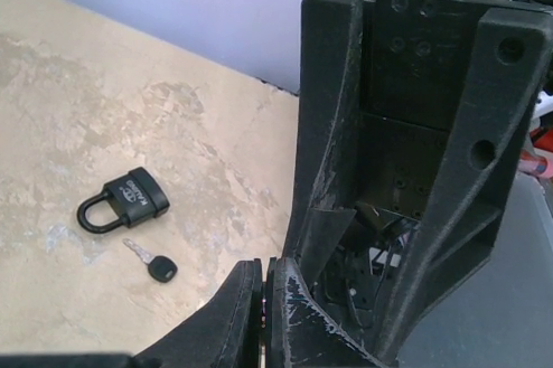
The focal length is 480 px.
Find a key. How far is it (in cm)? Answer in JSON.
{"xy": [160, 266], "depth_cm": 49.4}
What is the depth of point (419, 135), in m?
0.19
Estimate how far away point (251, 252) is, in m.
0.57
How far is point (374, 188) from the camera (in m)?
0.21
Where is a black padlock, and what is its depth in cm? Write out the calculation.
Pixel: (134, 195)
Opposite edges: (108, 182), (131, 226)
Size in the image = √((131 - 108)² + (226 - 182)²) = 50 px
Physical size ≈ 5.2 cm
Distance = focal length × physical size / size in the image = 480 × 5.2 / 50 = 49.9 cm
